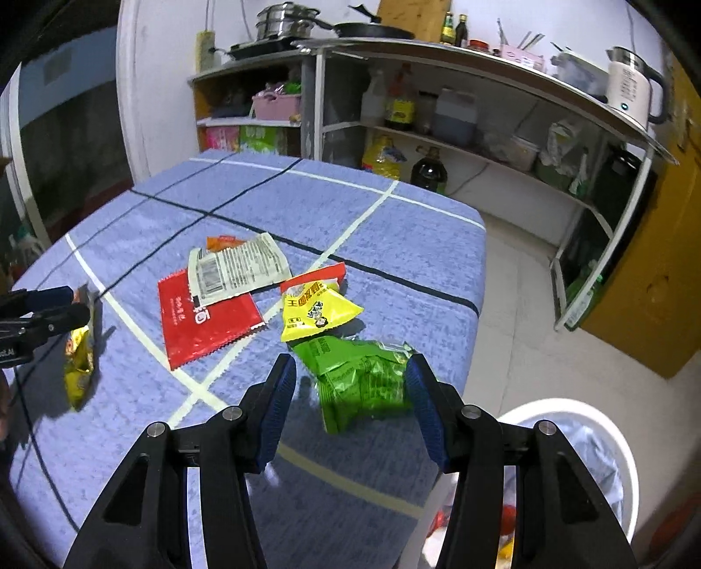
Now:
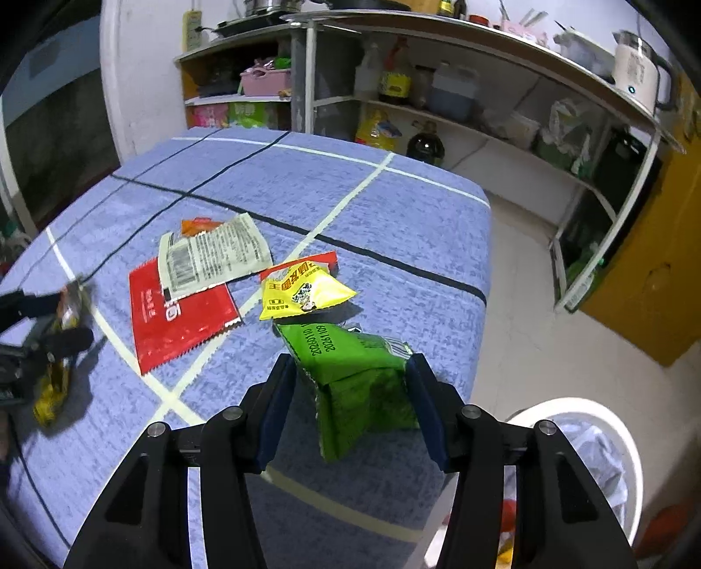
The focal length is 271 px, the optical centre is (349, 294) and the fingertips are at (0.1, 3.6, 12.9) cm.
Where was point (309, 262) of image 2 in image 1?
[320, 282]
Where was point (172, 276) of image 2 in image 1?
[202, 285]
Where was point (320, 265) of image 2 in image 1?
[329, 284]
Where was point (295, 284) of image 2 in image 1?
[309, 301]
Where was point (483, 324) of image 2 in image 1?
[475, 332]
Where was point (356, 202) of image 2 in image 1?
[364, 227]
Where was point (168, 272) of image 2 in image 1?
[197, 281]
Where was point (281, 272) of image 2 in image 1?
[298, 288]
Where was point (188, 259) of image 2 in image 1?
[216, 271]
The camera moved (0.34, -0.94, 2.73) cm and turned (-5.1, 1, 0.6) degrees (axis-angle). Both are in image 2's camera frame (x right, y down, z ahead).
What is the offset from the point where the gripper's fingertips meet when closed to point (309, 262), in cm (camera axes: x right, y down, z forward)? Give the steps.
Same point in image 1: (320, 282)
Lens distortion: small
With the camera's turn undone = (320, 282) rotated by (5.1, -1, -0.6) degrees = (315, 258)
Shift in x = 315 - 309 = 6 px, too small to triangulate
Estimated depth ≈ 15.2 cm
Right of the camera = (x - centre x) * depth / focal length = (309 - 349) * 15.2 / 271 = -2.2 cm
Down from the camera = (y - centre y) * depth / focal length = (262 - 294) * 15.2 / 271 = -1.8 cm
From the fingertips = (right, down, depth) - fingertips = (-2.2, -1.8, 15.2) - (0.1, 3.6, 12.9) = (-2.3, -5.4, 2.3) cm
Is that point where the fingertips would close? no
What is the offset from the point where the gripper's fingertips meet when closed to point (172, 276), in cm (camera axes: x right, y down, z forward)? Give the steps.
Same point in image 1: (202, 285)
Lens distortion: too large to triangulate
Estimated depth ≈ 15.2 cm
Right of the camera ≈ -11.7 cm
Down from the camera ≈ -1.1 cm
From the fingertips = (right, down, depth) - fingertips = (-11.7, -1.1, 15.2) - (0.1, 3.6, 12.9) = (-11.8, -4.7, 2.3) cm
Is that point where the fingertips would close? no
